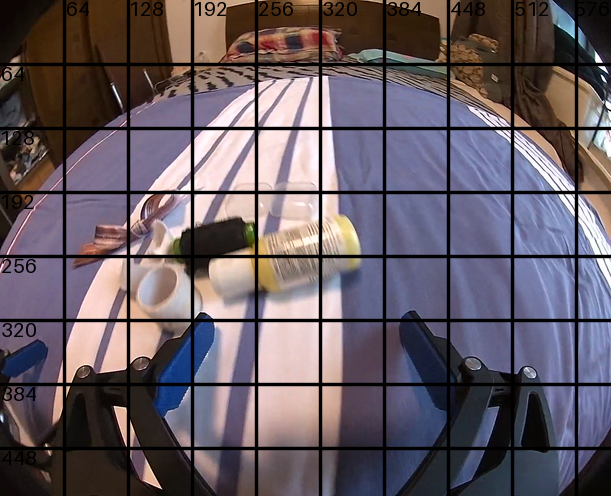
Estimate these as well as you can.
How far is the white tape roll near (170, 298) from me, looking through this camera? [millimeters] 105
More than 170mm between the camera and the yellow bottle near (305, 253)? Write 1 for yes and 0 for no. 0
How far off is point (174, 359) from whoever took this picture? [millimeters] 70
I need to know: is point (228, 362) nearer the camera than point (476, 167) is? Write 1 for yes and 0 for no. 1
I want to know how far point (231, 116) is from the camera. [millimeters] 339
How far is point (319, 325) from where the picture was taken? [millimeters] 117
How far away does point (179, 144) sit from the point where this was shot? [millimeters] 285
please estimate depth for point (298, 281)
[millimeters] 123
